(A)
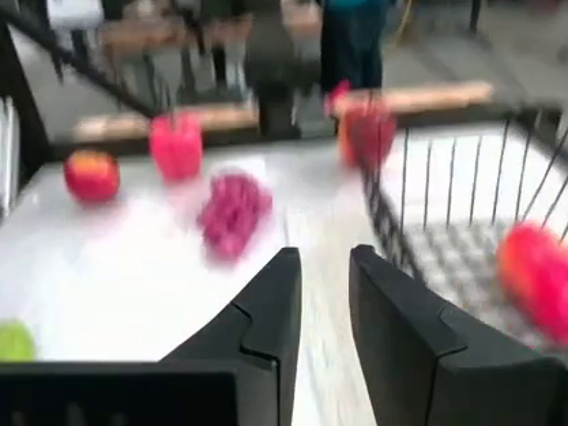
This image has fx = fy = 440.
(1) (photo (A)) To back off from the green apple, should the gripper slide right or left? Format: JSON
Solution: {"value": "right"}
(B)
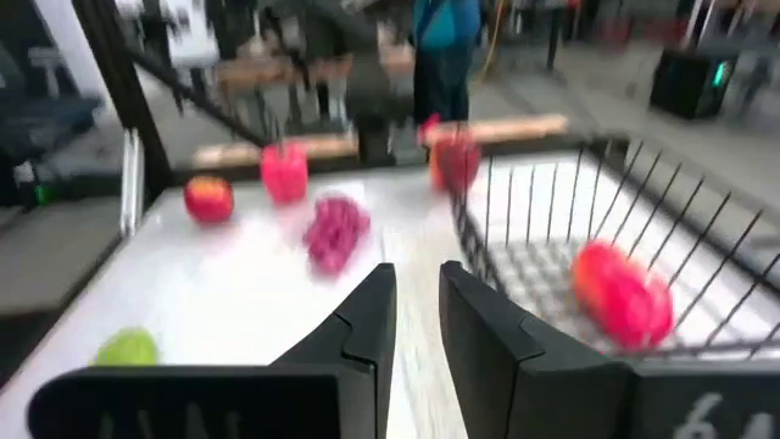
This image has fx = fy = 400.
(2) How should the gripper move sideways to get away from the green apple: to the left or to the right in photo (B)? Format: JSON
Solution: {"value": "right"}
